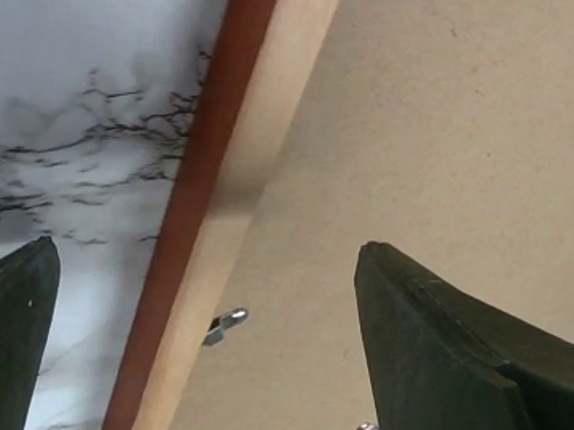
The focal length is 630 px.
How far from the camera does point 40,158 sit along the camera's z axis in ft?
0.46

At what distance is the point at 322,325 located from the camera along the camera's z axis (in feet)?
0.75

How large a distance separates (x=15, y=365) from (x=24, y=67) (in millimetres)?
60

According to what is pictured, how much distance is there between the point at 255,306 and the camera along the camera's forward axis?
0.20m

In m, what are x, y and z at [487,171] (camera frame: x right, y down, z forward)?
(0.066, -0.015, 0.212)

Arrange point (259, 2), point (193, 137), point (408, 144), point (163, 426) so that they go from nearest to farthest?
point (259, 2) < point (193, 137) < point (408, 144) < point (163, 426)

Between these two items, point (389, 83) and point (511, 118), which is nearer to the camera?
point (389, 83)

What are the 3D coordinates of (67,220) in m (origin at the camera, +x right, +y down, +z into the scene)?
(-0.056, 0.001, 0.155)

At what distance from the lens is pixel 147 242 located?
17.3 cm

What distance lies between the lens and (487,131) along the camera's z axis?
0.649 ft

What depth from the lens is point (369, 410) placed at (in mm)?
295

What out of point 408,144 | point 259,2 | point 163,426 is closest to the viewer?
point 259,2

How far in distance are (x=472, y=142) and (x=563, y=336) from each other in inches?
7.71

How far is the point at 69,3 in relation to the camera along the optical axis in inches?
4.66

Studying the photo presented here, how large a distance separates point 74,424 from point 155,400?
44mm

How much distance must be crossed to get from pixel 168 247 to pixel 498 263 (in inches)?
5.82

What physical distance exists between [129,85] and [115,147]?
1.7 cm

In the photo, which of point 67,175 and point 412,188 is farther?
point 412,188

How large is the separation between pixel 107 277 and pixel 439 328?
0.11m

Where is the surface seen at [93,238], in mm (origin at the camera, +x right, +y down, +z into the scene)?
(-51, 6, 162)

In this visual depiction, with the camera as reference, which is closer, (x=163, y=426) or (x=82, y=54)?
(x=82, y=54)

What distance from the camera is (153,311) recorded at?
179 millimetres

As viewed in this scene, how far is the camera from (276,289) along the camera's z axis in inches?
7.90
